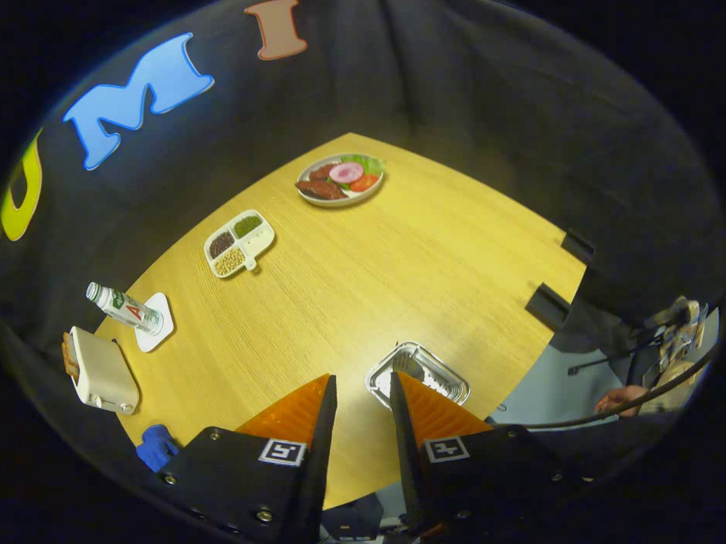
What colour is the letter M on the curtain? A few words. Light blue
Is the white divided dish at pixel 239,243 further back in the scene than the spot at 433,380? Yes or no? yes
What's the distance from my viewpoint to the spot at 348,169? 21.8 inches
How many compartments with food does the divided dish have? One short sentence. Three of its compartments hold food.
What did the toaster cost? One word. Unknown
